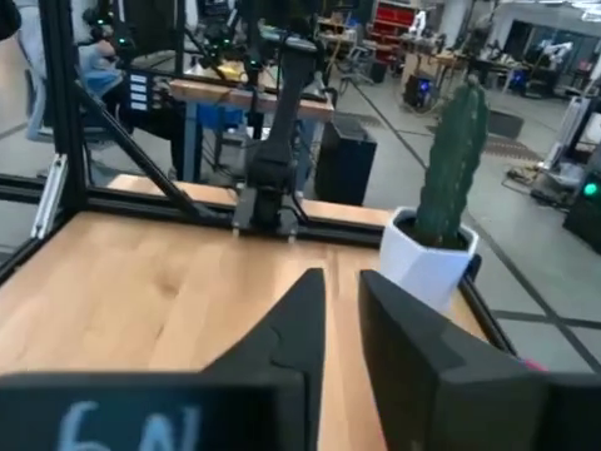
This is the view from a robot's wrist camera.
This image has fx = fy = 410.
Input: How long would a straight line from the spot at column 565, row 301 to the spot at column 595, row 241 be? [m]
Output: 1.01
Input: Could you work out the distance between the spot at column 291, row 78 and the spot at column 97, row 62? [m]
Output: 1.69
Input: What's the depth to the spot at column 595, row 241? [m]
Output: 3.03
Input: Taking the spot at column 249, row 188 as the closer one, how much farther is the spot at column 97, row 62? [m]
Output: 1.27
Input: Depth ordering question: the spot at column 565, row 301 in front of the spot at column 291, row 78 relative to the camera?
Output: no
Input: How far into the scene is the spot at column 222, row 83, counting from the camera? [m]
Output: 1.81
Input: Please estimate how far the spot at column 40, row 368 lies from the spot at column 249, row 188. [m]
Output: 0.43
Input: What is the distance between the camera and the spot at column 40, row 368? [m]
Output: 0.46
